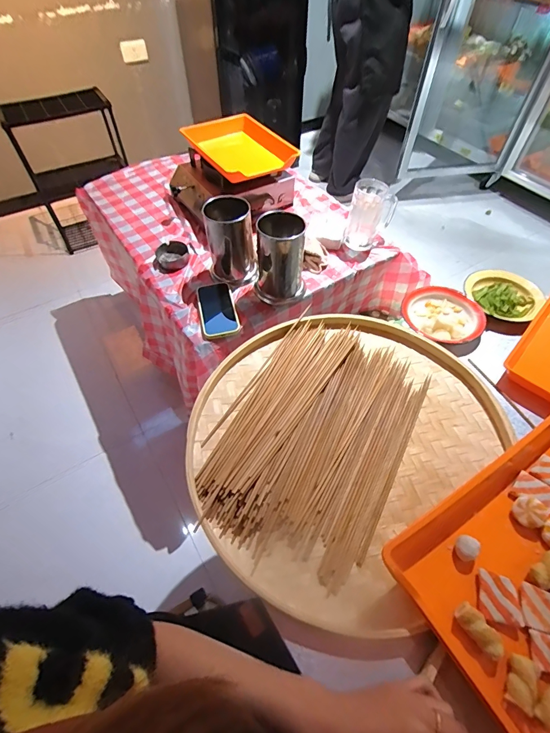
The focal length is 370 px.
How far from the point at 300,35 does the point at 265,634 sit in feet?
8.523

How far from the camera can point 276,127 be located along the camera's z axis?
2217 mm

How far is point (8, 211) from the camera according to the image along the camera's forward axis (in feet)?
5.793

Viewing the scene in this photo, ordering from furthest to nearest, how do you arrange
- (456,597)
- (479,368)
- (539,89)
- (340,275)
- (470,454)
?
(539,89) → (340,275) → (479,368) → (470,454) → (456,597)

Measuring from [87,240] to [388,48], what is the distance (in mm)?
1488

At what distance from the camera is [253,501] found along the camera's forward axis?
0.506 meters

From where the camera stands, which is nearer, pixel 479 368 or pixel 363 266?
pixel 479 368

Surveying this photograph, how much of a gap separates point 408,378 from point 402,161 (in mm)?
1649

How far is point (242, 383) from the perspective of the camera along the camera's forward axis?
0.653 meters

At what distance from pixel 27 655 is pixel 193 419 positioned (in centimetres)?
37.2

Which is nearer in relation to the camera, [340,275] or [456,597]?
[456,597]

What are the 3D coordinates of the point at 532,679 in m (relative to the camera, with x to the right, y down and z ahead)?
(0.259, 0.315, 0.368)

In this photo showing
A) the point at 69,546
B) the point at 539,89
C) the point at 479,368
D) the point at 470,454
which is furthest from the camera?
the point at 539,89

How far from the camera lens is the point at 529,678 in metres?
0.369

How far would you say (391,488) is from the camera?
0.536 m

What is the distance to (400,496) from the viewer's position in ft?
1.742

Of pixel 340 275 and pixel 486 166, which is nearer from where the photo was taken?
pixel 340 275

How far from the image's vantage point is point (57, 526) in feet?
3.521

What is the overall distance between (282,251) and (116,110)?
1.732 m

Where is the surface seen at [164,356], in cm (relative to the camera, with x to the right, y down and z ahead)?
(-34.6, -3.3, 114.5)

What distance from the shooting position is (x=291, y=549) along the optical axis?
0.487 m

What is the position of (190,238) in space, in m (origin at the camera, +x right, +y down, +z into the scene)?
(-0.219, -0.331, 0.952)

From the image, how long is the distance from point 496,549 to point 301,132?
2464 mm
